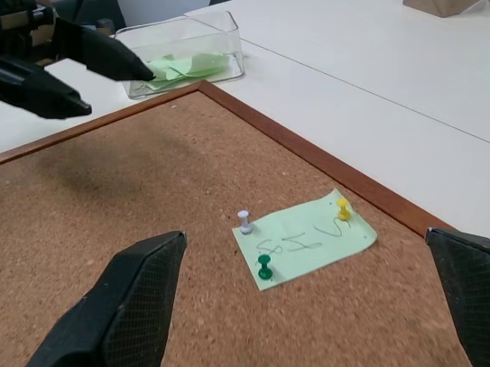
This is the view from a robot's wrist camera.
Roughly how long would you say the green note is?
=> Roughly 0.075 meters
